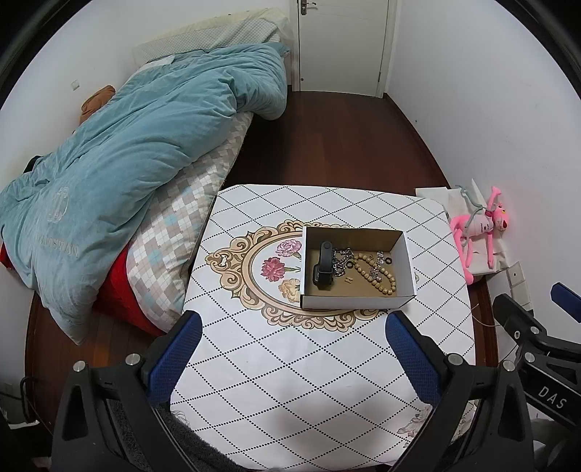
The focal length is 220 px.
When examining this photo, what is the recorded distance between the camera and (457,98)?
29.79 inches

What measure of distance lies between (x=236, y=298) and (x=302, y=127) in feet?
4.714

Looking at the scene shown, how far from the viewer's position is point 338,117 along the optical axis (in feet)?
5.042

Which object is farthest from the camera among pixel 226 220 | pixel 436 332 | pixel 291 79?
pixel 291 79

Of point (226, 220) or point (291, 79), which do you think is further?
point (291, 79)

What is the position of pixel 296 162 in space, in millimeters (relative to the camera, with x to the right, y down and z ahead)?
(20, -497, 1241)

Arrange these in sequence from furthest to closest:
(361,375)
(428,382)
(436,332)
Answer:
(436,332) → (361,375) → (428,382)

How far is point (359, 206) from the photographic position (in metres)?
0.476

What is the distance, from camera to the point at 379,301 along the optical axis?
0.321 meters

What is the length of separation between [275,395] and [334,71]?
2.363 metres

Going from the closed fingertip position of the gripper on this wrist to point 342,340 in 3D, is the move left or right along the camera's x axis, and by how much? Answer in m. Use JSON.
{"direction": "right", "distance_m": 0.082}

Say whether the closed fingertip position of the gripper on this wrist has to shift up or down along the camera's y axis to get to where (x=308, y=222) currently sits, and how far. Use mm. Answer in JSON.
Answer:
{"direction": "up", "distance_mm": 86}

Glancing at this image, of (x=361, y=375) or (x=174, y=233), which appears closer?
(x=361, y=375)

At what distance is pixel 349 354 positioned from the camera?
323 millimetres

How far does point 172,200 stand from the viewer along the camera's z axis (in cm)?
45.8

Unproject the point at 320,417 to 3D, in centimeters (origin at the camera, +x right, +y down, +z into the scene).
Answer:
(4.3, 26.5, 27.1)

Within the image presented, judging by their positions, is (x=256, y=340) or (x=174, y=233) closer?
(x=256, y=340)

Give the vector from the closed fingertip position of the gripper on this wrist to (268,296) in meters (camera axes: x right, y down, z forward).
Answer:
(-0.041, 0.051, 0.248)

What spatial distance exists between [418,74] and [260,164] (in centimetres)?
136.6

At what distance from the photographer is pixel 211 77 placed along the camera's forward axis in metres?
0.496

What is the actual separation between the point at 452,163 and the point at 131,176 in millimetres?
1410

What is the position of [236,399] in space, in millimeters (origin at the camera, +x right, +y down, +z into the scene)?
(-90, 244, 286)

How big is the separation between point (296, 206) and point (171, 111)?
406mm

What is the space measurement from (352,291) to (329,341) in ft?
0.317

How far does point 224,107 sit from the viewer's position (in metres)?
0.505

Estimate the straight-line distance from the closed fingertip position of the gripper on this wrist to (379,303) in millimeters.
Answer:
248

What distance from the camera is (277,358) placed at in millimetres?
324
